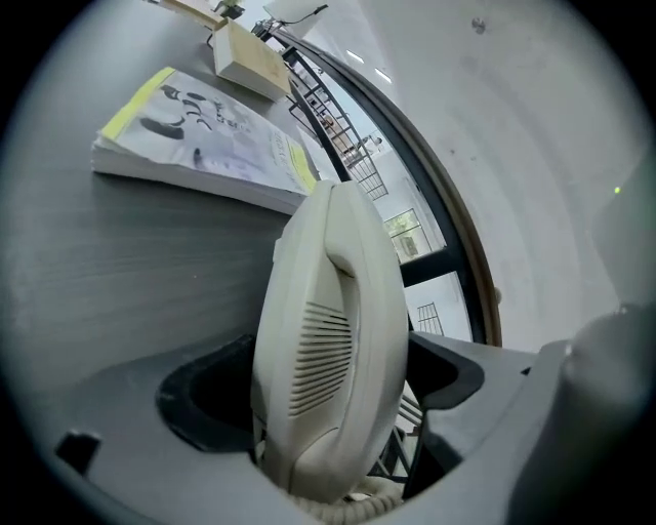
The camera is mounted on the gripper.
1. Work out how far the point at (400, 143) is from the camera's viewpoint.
32.2cm.
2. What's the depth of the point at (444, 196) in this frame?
29.1cm.
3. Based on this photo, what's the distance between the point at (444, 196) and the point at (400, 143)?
17.9cm.
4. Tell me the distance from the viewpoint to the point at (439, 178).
29.1cm.
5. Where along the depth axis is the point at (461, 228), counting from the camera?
28.1cm.
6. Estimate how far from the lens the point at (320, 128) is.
45.2cm.
